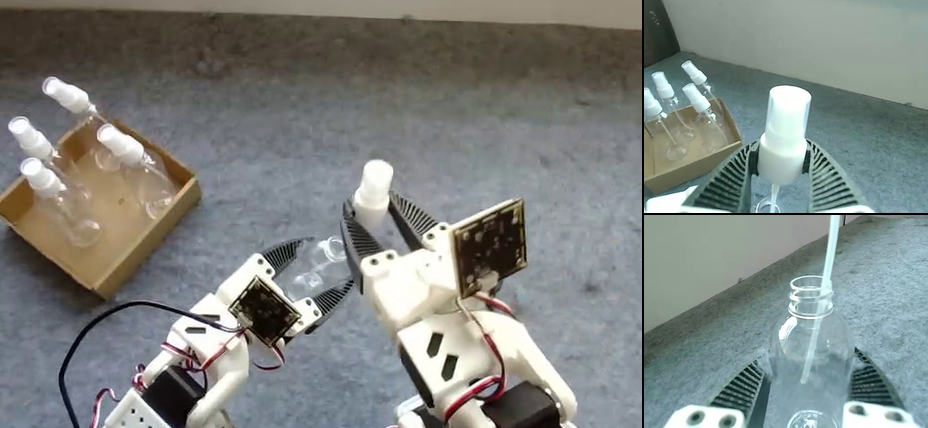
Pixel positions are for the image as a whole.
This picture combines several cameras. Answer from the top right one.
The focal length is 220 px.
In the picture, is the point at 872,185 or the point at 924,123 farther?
the point at 924,123

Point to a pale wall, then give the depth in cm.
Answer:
(823, 30), 47.5 cm

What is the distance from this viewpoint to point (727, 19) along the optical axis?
58.8 cm

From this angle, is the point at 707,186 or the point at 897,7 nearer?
the point at 707,186

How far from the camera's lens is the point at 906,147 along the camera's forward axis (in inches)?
15.43

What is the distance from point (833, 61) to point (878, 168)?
10.16 inches

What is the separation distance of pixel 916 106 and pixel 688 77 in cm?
58.2

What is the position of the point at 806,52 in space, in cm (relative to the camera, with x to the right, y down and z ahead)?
(5.0, -13.1, 52.9)

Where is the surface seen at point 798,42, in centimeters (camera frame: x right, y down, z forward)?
(3.0, -15.5, 52.3)

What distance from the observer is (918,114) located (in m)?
0.453

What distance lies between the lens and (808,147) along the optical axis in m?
0.115

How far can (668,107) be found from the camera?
386 mm

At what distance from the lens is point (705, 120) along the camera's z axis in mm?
342

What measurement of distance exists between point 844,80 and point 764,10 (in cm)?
25.5

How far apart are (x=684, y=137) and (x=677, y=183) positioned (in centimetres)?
10.5

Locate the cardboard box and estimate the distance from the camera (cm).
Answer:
[682, 168], 33.8 cm

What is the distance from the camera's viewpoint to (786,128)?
99 millimetres

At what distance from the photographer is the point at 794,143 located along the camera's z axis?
0.104 metres
